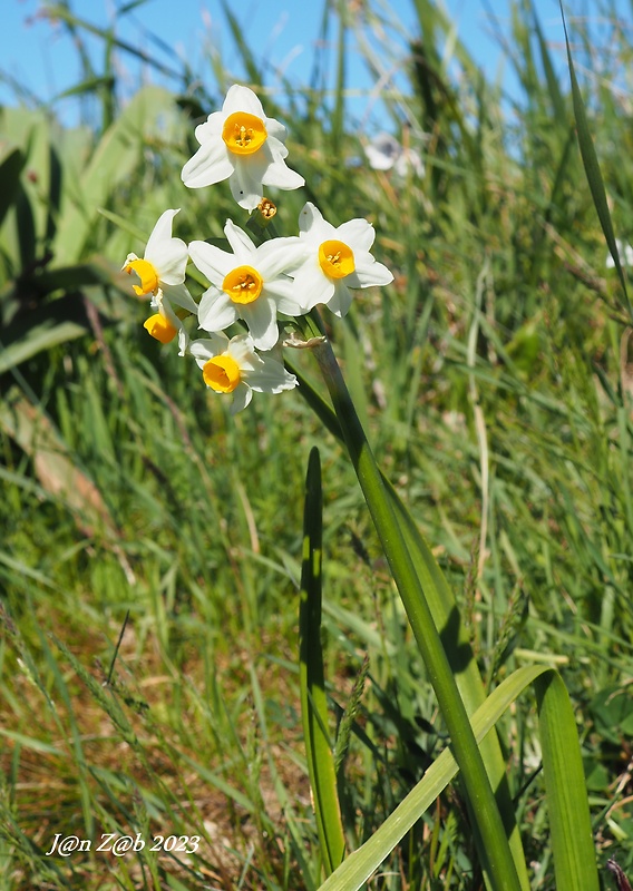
Prompt: Would the narcissus flower cluster at 250,263 make it through a 50mm-wide passage?
Response: nope

Prompt: In this picture, how far from the camera is the grass blade at 315,678? A rough figure will do.
Response: 411mm

Prompt: Looking at this photo, what's the depth of the narcissus flower cluster at 250,263? A rough figure will do.
Response: 344mm

